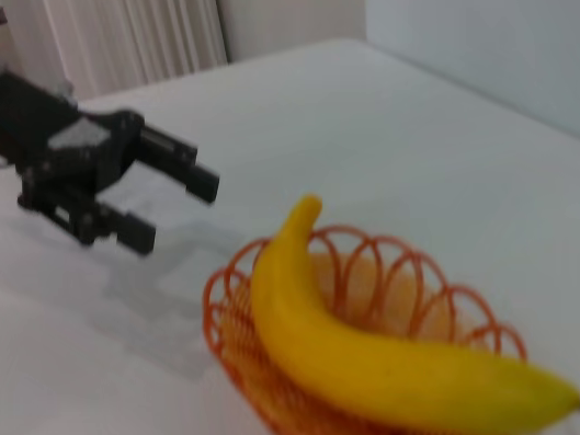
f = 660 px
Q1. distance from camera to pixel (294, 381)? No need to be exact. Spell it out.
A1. Thirty-three centimetres.

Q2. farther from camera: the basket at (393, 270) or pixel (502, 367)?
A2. The basket at (393, 270).

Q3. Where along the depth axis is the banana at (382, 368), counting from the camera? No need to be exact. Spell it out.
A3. Twenty-seven centimetres.

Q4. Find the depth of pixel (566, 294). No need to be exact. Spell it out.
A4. Thirty-eight centimetres.

